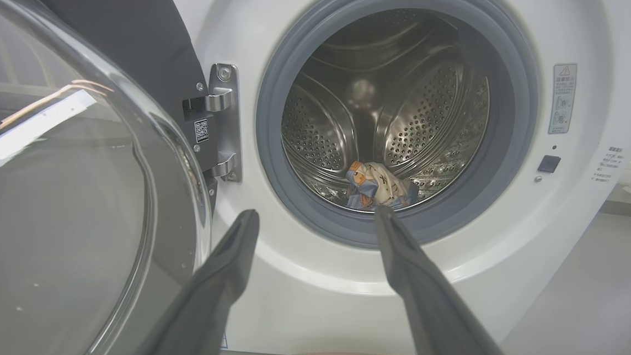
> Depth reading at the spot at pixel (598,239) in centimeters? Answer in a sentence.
The distance between the lens and the spot at pixel (598,239) is 97 cm.
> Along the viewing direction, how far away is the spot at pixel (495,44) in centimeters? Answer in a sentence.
The camera is separated from the spot at pixel (495,44) by 26 cm.
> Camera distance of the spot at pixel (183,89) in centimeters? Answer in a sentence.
Measured from the camera, the spot at pixel (183,89) is 23 cm away.
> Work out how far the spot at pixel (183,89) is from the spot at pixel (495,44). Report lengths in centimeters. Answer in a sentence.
The segment joining the spot at pixel (183,89) and the spot at pixel (495,44) has a length of 31 cm.
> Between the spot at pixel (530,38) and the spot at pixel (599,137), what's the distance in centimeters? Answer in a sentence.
The vector from the spot at pixel (530,38) to the spot at pixel (599,137) has a length of 15 cm.
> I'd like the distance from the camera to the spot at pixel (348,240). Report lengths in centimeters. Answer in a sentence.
Seen from the camera, the spot at pixel (348,240) lies at a depth of 40 cm.
